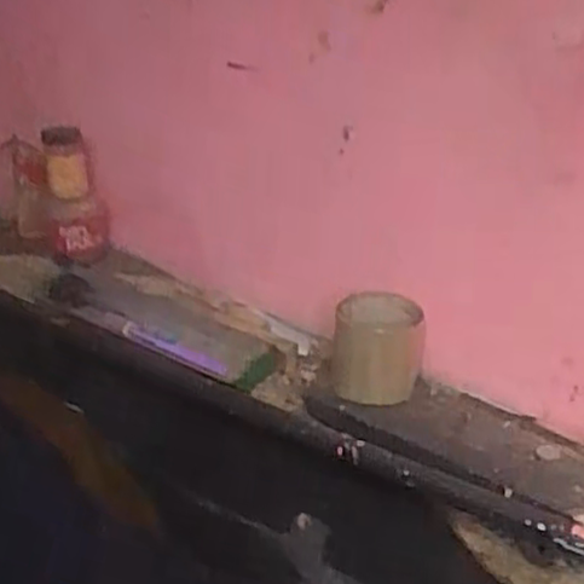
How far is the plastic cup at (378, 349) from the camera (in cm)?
89.0
